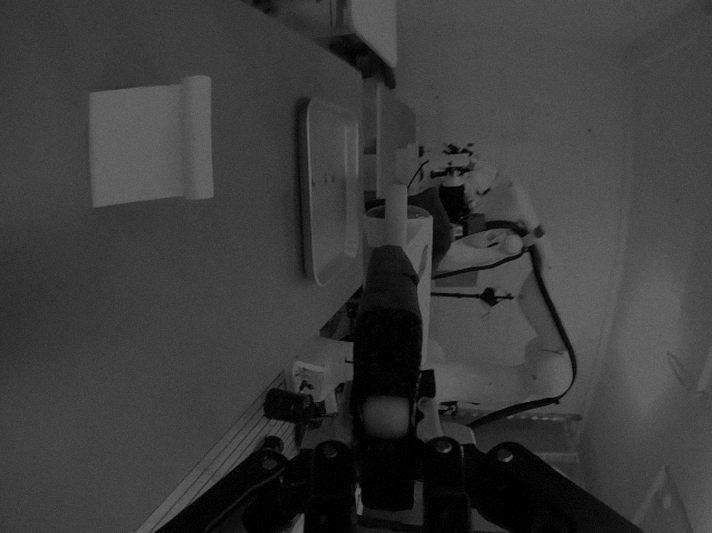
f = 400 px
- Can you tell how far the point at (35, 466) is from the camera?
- 22.8 cm.
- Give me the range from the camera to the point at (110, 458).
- 31.5 cm.
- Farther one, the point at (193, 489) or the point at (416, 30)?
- The point at (416, 30).
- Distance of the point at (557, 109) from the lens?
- 320.5 cm.
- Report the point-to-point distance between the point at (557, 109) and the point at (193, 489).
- 386.1 cm.
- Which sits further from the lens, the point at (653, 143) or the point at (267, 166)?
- The point at (653, 143).
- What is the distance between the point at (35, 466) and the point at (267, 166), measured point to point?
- 50.8 cm.
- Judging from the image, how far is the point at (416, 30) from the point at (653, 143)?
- 239.6 cm.
